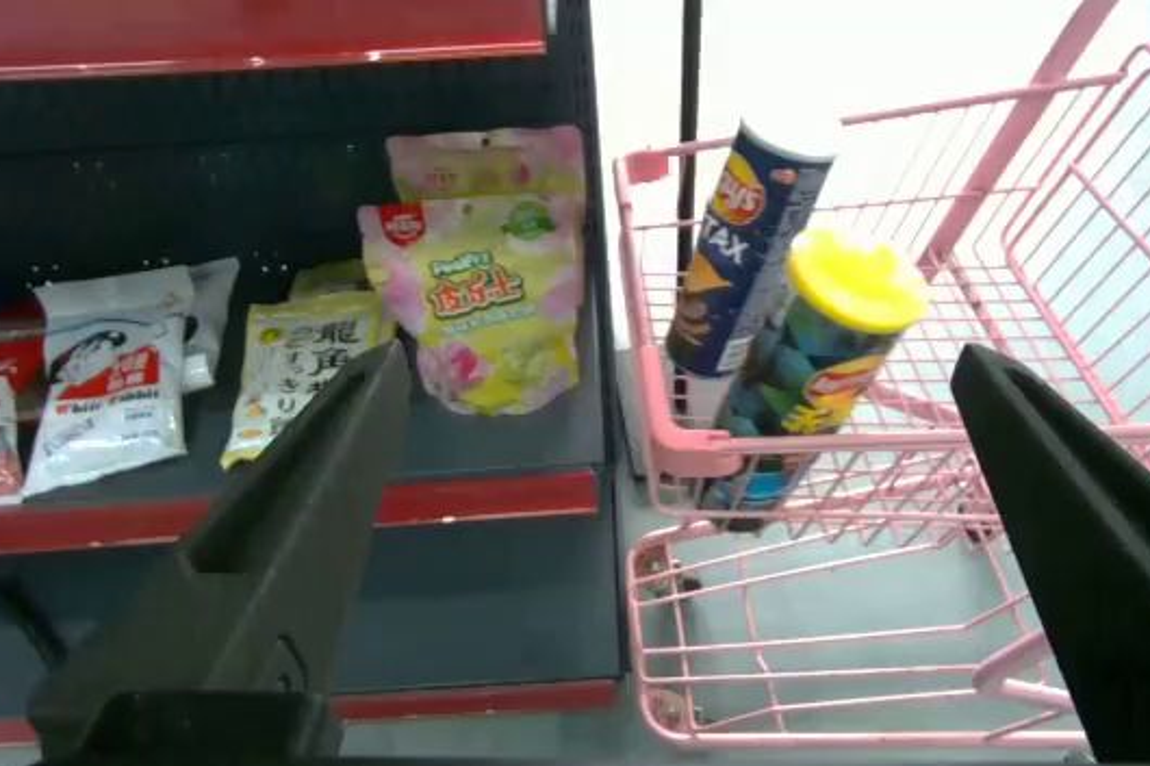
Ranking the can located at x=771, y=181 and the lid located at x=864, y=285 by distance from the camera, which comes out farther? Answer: The can lies farther out.
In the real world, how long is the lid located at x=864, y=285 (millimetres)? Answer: It's 65 mm long.
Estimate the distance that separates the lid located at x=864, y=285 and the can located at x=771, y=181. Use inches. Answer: 5.2 in
